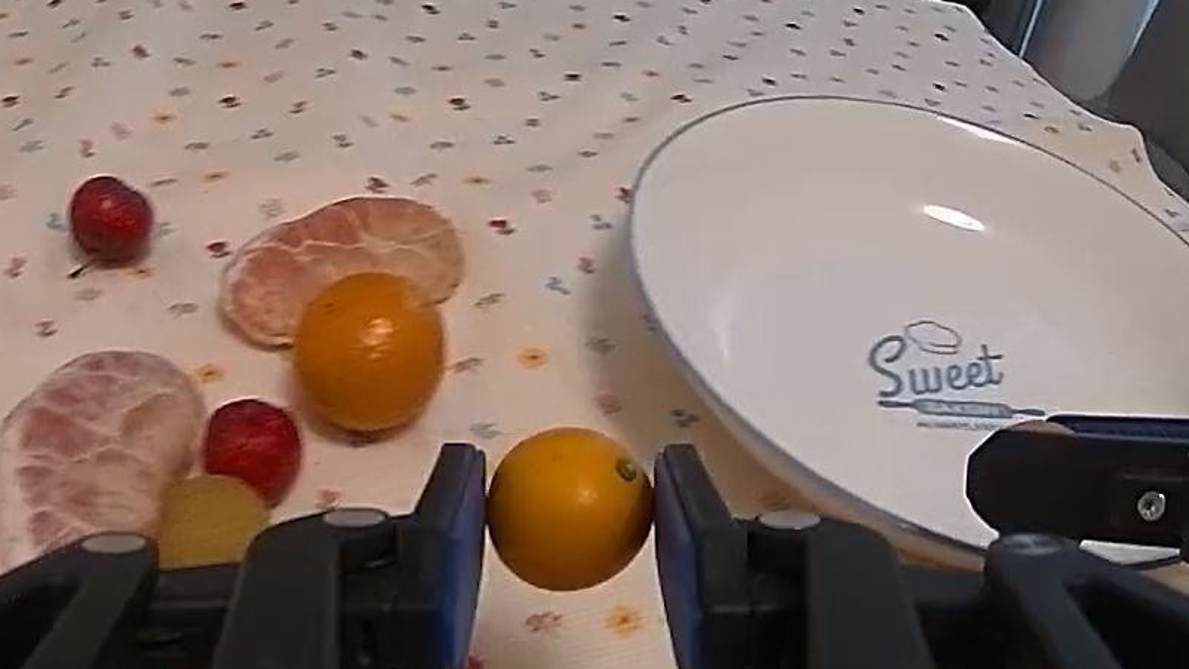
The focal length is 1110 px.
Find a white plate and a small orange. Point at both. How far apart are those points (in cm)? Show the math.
White plate: pixel (879, 285), depth: about 34.3 cm
Small orange: pixel (368, 353), depth: about 25.5 cm
Gap in the image plane: about 14.5 cm
Depth gap = 34.3 - 25.5 = 8.8 cm
Total distance = sqrt(gap in the image plane^2 + depth gap^2) = sqrt(14.5^2 + 8.8^2) = 17.0 cm
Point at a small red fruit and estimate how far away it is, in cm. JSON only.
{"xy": [254, 439], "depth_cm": 23.7}
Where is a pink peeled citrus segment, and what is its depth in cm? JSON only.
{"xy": [286, 266], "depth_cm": 29.0}
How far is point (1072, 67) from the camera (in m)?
1.306
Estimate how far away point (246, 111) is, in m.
0.381
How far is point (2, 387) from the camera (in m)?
0.253
